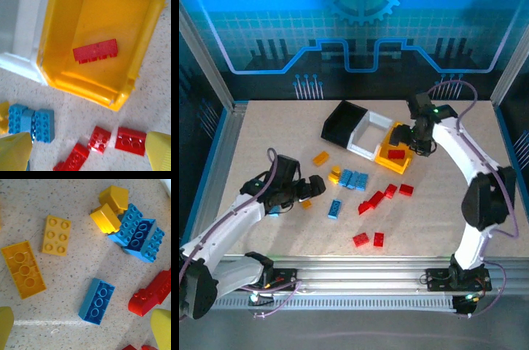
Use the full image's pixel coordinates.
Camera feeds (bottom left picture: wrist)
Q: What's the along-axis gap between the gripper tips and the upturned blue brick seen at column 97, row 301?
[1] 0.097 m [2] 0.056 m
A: [1]
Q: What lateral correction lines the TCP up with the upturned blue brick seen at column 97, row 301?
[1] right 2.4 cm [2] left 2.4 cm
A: [1]
